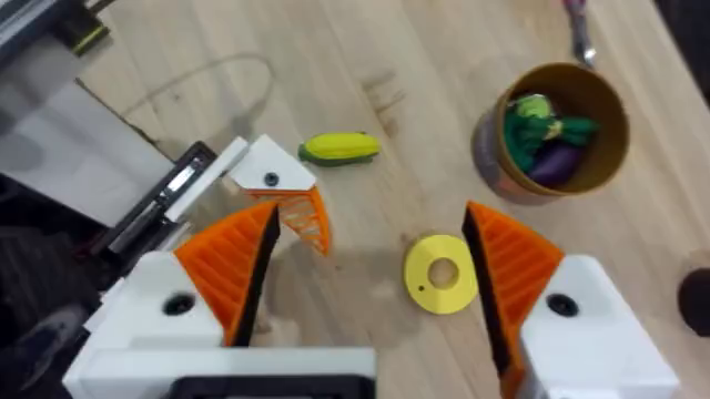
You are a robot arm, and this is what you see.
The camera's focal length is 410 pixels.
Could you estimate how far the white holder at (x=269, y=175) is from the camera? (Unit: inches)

11.5

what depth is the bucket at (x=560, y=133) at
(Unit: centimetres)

43.3

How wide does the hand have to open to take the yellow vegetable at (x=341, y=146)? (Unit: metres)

0.036

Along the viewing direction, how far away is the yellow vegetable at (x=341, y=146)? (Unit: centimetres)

44.6

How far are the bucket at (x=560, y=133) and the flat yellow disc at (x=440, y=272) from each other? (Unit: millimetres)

200

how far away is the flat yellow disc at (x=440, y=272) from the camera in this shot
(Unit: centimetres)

47.1

